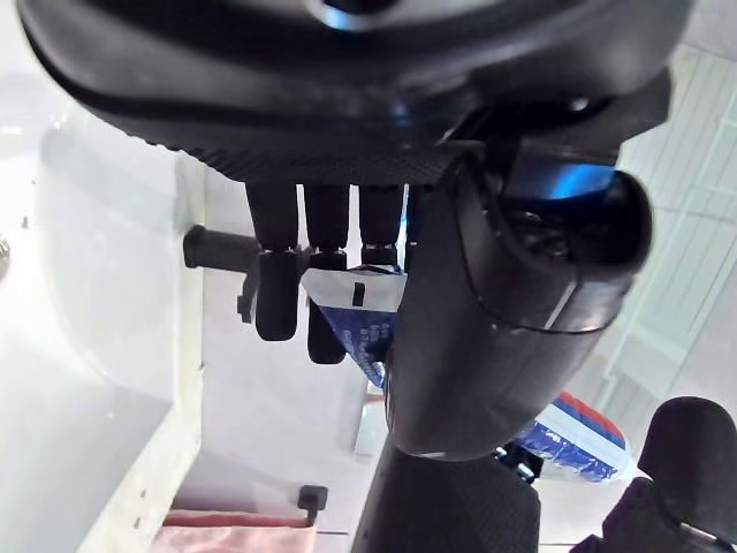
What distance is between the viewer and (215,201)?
1.700ft

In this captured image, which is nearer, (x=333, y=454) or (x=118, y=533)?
(x=118, y=533)

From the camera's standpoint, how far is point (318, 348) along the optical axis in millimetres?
152

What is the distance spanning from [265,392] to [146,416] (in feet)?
0.643

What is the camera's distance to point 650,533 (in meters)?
0.099

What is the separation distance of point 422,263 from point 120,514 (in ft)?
1.641

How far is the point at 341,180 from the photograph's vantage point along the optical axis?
3.97 inches

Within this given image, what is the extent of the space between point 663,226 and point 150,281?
76.9cm

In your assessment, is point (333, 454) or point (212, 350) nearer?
point (212, 350)

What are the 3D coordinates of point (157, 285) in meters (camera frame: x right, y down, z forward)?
(-0.287, -0.007, 0.451)

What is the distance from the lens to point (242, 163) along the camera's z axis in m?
0.084

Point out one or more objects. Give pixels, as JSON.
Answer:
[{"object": "tube", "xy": [356, 316]}]

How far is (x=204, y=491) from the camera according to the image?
0.696 m

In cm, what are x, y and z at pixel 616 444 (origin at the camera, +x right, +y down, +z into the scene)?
(10.1, 6.7, 15.5)

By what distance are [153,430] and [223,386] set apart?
173 millimetres

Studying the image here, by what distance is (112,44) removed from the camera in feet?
0.137

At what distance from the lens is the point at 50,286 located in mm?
404

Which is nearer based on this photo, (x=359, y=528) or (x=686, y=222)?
(x=359, y=528)
